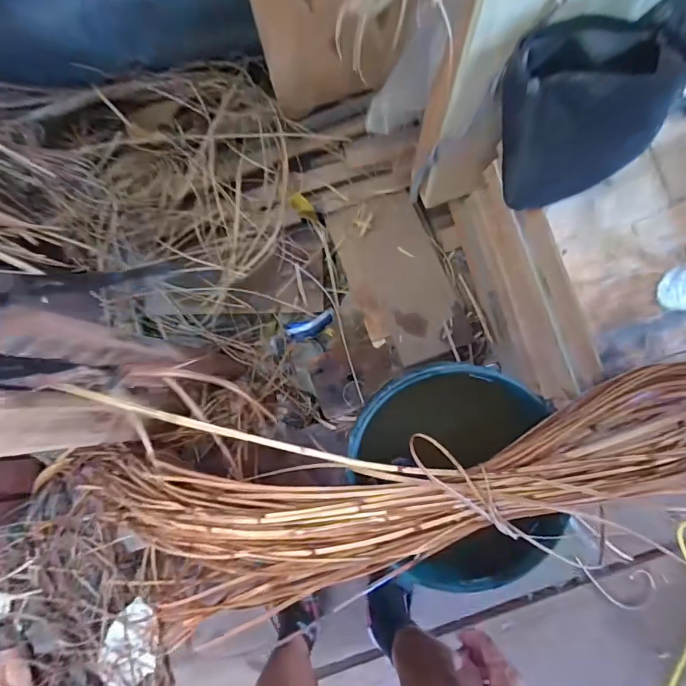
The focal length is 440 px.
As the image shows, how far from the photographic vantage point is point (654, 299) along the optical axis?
58.0cm

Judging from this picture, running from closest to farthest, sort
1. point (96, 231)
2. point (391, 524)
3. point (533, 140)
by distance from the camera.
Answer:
point (533, 140), point (391, 524), point (96, 231)

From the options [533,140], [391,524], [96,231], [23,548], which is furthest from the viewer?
[23,548]

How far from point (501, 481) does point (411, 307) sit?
516 mm

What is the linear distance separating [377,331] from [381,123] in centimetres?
39.2

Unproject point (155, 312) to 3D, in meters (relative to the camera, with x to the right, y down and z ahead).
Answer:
(-0.425, -0.070, 0.998)

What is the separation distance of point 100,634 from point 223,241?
38.99 inches

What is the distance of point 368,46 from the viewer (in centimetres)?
71.6

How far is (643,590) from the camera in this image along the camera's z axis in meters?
0.912

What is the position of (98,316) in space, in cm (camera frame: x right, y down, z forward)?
(-55.7, -6.1, 101.1)

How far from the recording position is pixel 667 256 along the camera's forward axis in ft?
1.857

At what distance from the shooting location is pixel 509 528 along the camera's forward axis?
0.509m

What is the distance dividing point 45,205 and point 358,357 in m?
0.701

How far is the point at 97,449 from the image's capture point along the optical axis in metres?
1.066

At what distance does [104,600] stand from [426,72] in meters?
1.289

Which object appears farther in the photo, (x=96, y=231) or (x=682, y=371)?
(x=96, y=231)

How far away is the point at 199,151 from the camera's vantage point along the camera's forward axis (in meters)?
0.738

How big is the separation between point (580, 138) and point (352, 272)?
0.564 metres

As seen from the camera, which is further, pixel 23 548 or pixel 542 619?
pixel 23 548

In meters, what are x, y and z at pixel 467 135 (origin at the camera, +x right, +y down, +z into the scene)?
(0.169, -0.282, 0.583)

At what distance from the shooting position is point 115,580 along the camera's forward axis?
42.64 inches

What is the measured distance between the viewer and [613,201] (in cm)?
57.6

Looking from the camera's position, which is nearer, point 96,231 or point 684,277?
point 684,277
